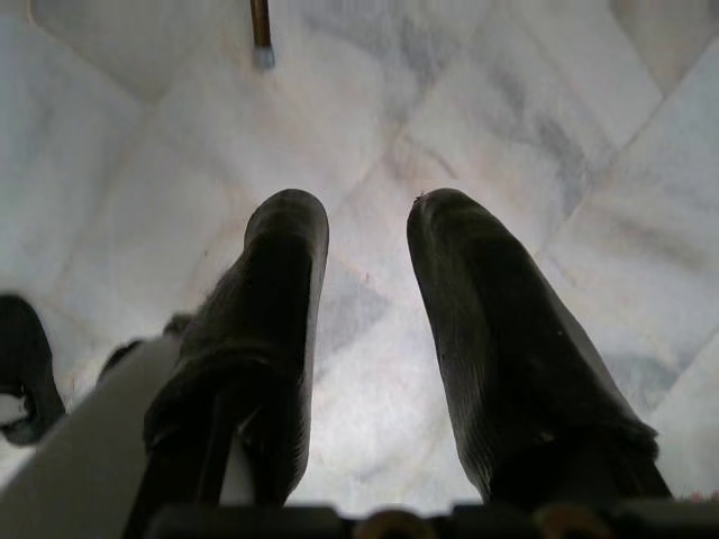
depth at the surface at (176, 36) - 23.9 inches
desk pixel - desk not visible
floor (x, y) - (506, 91)
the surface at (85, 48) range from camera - 23.4 inches
